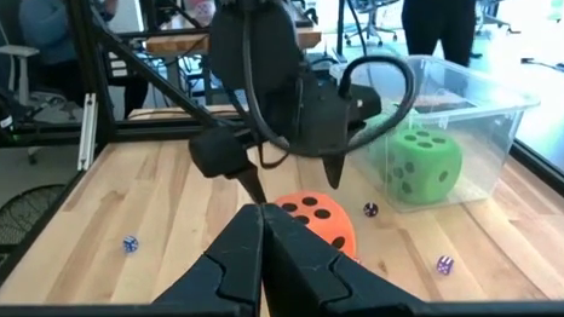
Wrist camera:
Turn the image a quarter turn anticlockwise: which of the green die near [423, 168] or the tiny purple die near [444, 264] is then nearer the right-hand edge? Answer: The tiny purple die.
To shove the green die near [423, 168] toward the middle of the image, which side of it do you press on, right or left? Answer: Right.
